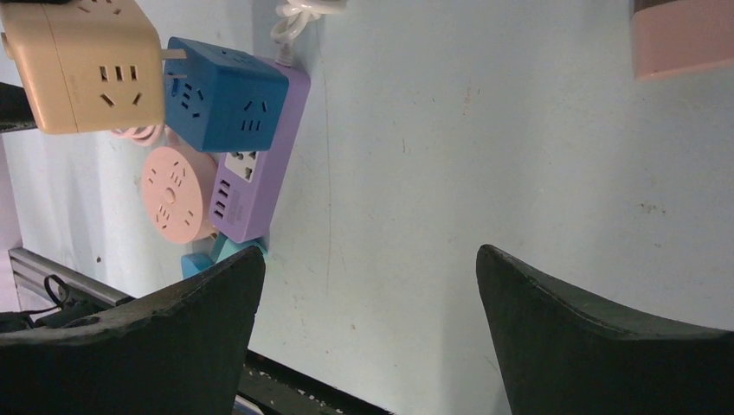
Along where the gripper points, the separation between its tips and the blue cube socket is 4.9 inches.
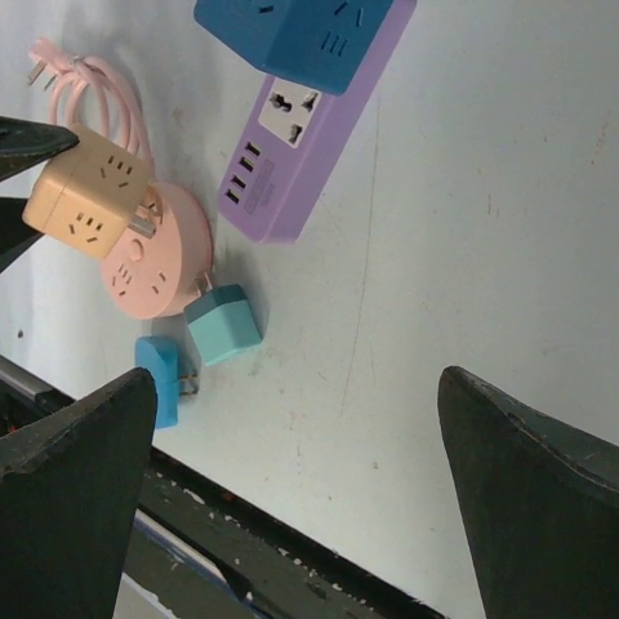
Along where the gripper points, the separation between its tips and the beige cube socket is 7.6 inches.
